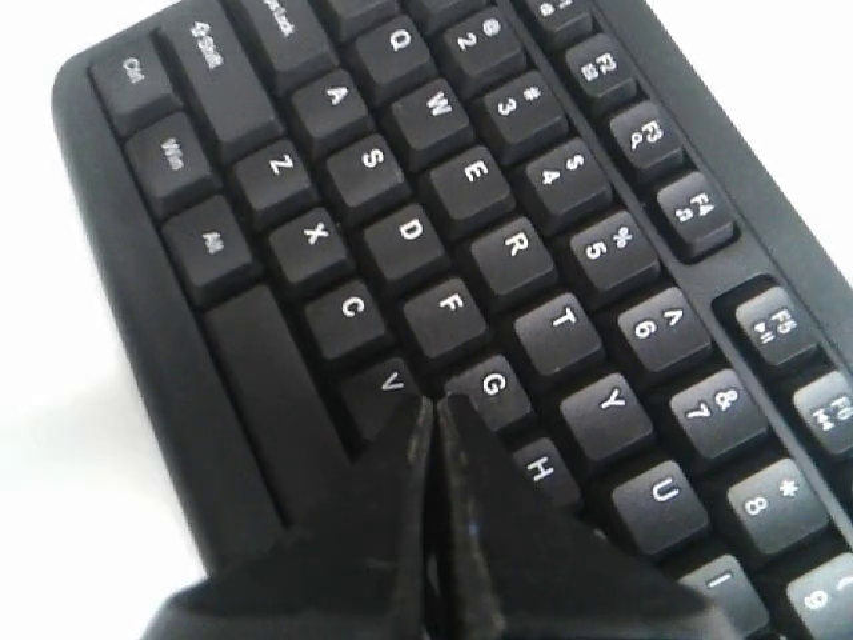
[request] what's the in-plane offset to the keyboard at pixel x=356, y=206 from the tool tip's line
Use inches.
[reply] left: 0.6, up: 1.6
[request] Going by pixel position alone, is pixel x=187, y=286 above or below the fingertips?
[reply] above
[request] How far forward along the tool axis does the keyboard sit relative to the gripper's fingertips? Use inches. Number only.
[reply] 1.6
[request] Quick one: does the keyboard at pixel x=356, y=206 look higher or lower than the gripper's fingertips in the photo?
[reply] higher
